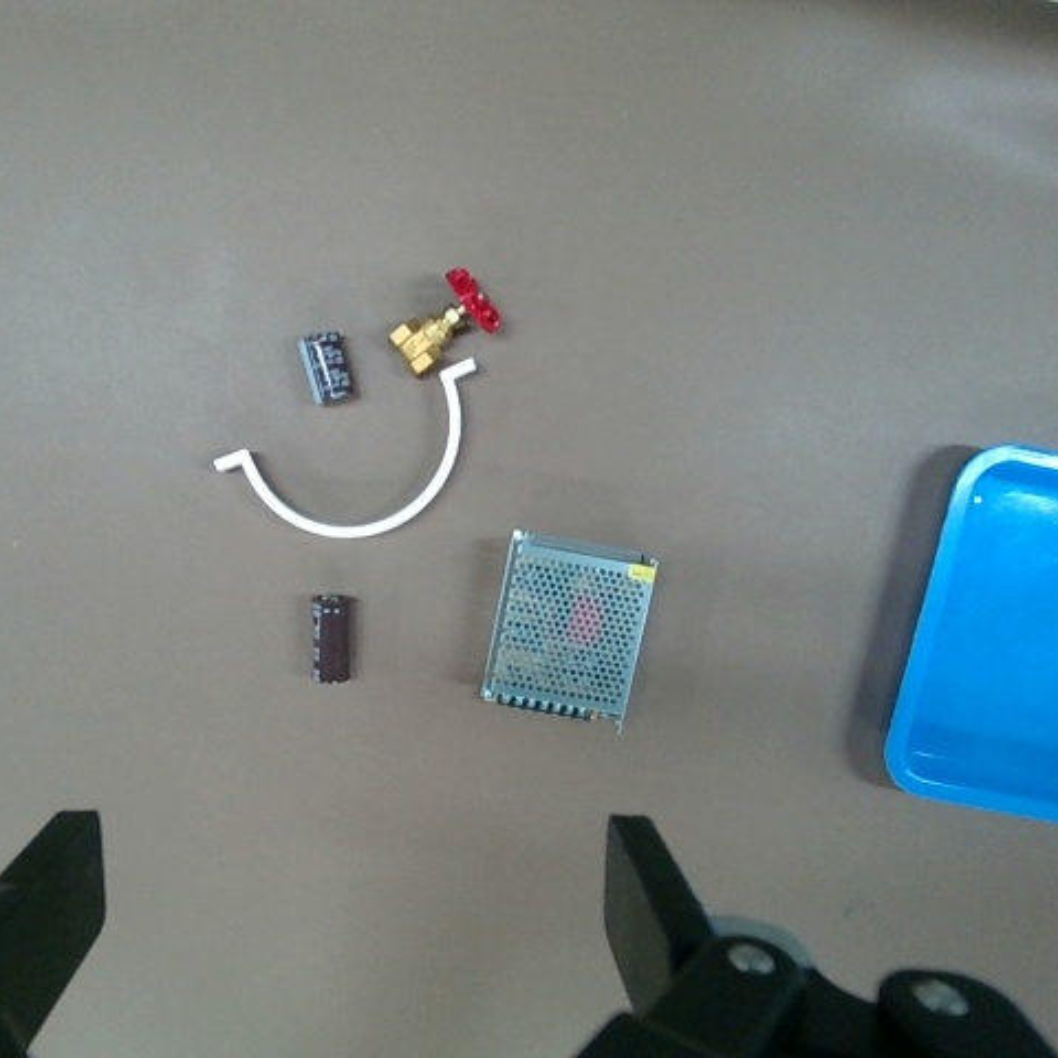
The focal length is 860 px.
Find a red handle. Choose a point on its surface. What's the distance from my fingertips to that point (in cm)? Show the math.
Where the fingertips would meet: at (354, 861), depth ≈ 16.4 cm
Red handle: at (481, 309), depth ≈ 58.1 cm
Forward = object depth - fingertip depth = 58.1 - 16.4 = 41.7 cm
Right of the fingertips ≈ 6.0 cm
Down from the fingertips ≈ -21.8 cm
Distance = sqrt(forward^2 + right^2 + down^2) = sqrt(41.7^2 + 6.0^2 + (-21.8)^2) = 47.4 cm
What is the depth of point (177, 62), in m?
0.60
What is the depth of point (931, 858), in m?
0.66
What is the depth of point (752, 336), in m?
0.62
